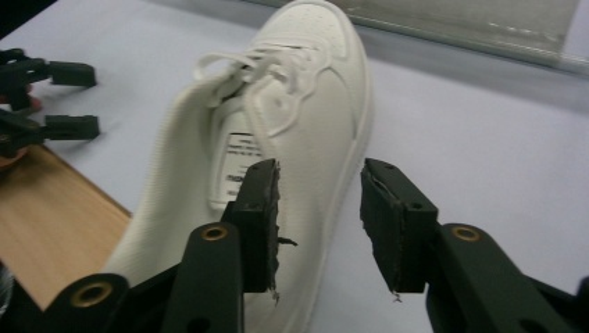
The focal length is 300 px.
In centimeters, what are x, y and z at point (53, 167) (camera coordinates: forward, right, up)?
(30.3, -24.3, -0.1)

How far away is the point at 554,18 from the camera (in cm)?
25.7

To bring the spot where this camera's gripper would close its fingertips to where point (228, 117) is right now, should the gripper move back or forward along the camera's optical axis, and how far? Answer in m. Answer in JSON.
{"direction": "forward", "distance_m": 0.057}

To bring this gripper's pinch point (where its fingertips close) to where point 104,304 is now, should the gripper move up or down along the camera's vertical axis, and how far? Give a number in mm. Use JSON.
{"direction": "down", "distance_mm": 18}

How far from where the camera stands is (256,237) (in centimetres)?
7.5

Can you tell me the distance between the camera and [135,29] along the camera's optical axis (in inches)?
14.88

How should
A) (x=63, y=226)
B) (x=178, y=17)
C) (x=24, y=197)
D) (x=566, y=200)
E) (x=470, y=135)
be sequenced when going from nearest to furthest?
1. (x=566, y=200)
2. (x=470, y=135)
3. (x=63, y=226)
4. (x=24, y=197)
5. (x=178, y=17)

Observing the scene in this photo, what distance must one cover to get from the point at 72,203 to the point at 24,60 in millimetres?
154

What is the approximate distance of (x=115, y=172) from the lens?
26.4 centimetres

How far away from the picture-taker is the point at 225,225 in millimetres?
73

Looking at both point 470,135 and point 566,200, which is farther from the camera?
point 470,135

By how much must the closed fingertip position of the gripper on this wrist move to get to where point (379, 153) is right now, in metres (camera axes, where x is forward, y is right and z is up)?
(0.114, 0.055, 0.016)

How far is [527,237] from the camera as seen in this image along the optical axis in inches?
7.07

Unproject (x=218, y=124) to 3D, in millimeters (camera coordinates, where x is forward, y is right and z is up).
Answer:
(170, -42, 24)

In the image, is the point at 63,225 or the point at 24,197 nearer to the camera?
the point at 63,225

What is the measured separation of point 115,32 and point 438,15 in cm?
37.9

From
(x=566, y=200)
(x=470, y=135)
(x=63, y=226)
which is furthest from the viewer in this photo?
(x=63, y=226)

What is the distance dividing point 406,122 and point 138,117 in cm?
24.8

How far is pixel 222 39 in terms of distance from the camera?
33.3 cm

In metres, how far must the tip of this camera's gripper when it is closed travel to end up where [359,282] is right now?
0.101

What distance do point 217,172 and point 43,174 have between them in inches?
9.78

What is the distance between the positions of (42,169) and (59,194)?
1.77 inches

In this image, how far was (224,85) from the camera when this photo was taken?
0.165 m

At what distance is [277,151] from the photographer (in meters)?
0.131

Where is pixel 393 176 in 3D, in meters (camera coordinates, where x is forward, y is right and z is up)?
(0.090, 0.030, -0.003)
